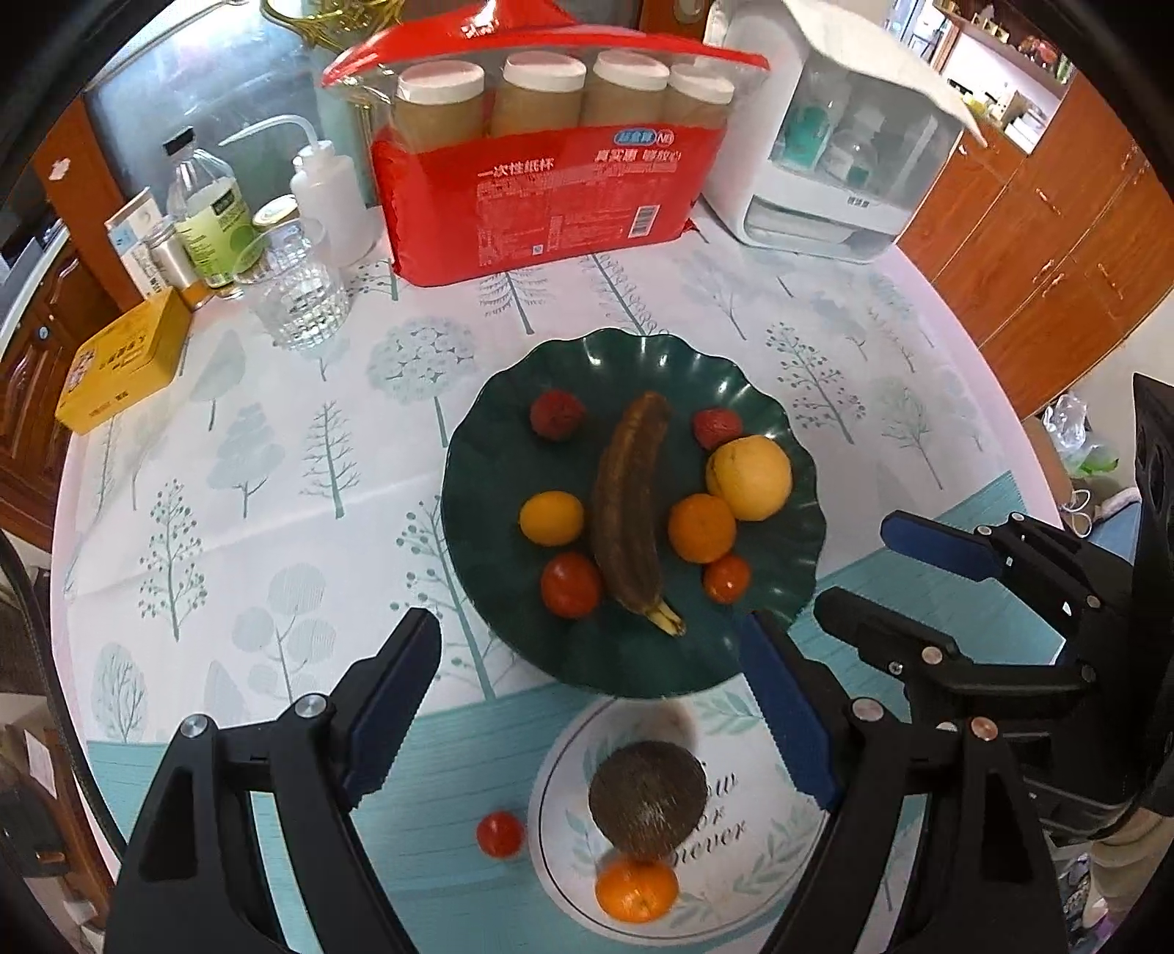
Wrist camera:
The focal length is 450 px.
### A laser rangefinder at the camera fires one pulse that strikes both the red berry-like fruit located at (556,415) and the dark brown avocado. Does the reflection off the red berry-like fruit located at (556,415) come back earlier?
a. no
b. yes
a. no

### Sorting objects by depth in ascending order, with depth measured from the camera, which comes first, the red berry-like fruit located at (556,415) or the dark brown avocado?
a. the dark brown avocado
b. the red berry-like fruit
a. the dark brown avocado

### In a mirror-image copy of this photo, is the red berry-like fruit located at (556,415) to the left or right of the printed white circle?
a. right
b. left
a. right

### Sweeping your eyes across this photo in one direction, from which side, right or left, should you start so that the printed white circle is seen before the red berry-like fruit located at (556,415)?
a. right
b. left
a. right

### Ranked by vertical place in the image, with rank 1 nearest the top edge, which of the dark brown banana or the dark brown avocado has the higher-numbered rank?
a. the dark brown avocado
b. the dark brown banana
a. the dark brown avocado

